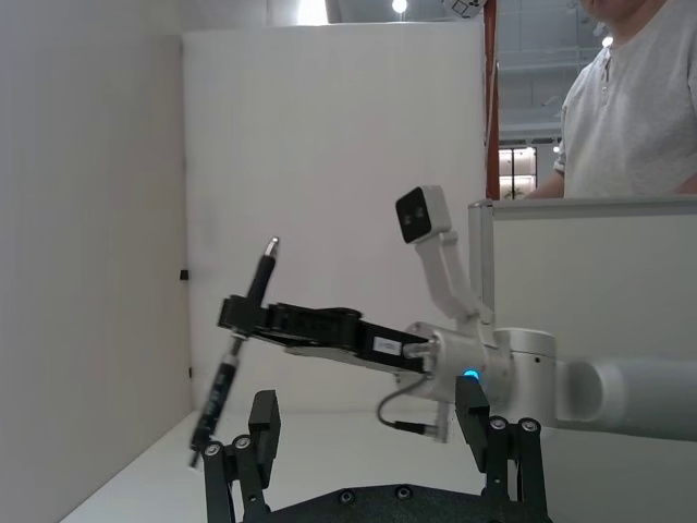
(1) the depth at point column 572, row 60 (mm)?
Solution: 3399
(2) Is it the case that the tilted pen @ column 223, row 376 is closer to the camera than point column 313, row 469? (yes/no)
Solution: Yes.
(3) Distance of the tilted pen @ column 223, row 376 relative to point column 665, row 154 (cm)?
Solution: 72.3
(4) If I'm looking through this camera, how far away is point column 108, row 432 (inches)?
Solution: 22.1
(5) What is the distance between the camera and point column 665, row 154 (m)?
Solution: 0.651
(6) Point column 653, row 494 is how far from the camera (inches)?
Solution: 27.4
